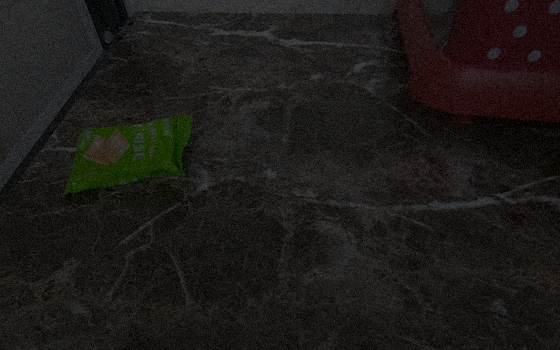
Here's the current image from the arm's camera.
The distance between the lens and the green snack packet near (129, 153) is 0.239 meters.
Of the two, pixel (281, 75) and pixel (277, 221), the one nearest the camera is pixel (277, 221).
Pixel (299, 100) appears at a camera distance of 0.296 meters.
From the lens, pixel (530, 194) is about 0.230 meters away.
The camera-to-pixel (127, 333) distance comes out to 0.175 meters.
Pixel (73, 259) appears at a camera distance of 0.204 meters.
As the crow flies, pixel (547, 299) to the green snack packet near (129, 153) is 0.239 meters.
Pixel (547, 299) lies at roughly 0.188 meters from the camera.
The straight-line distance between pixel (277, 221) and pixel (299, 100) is 0.109 meters.
